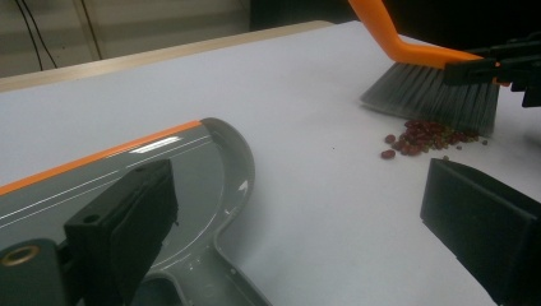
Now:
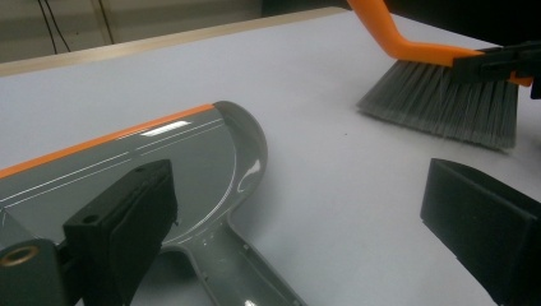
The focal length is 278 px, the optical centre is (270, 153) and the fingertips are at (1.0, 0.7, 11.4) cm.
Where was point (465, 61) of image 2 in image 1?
[454, 68]
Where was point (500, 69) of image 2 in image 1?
[484, 75]
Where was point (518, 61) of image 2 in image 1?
[499, 69]
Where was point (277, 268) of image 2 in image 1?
[264, 291]
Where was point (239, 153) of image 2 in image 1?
[227, 171]
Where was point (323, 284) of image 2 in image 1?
[312, 305]
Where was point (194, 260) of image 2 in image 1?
[180, 287]
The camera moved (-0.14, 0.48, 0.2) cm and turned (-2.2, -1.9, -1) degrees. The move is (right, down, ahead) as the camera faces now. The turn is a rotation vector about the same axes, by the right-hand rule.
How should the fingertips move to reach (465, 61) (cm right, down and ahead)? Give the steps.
In image 1: (454, 68)
Lens distortion: small
With the camera's turn undone = (454, 68) rotated by (2.2, 1.9, 1) degrees = (472, 57)
Disparity in x = 472 - 465 = 7 px, too small to triangulate
Depth ≈ 23.0 cm
Right of the camera ≈ 16.3 cm
Down from the camera ≈ -7.7 cm
Offset = (right, down, depth) - fingertips = (16.3, -7.7, 23.0) - (1.0, 0.7, 11.4) = (15.3, -8.4, 11.6) cm
Would the fingertips close on that exact spot? no
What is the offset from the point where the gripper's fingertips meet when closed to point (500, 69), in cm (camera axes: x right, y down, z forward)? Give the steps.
In image 1: (484, 75)
Lens distortion: small
With the camera's turn undone = (484, 75) rotated by (2.2, 1.9, 1) degrees = (503, 65)
Disparity in y = 65 - 69 = -4 px, too small to triangulate
Depth ≈ 22.0 cm
Right of the camera ≈ 18.4 cm
Down from the camera ≈ -6.7 cm
Offset = (right, down, depth) - fingertips = (18.4, -6.7, 22.0) - (1.0, 0.7, 11.4) = (17.4, -7.4, 10.6) cm
Would the fingertips close on that exact spot? no
